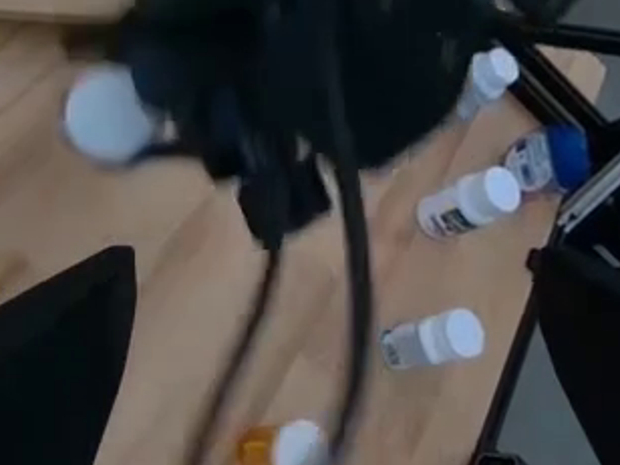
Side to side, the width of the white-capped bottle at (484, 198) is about 47 mm.
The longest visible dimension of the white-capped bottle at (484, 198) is 104 mm.
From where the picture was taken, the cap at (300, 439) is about 448 mm away.
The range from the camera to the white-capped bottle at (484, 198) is 585 mm.
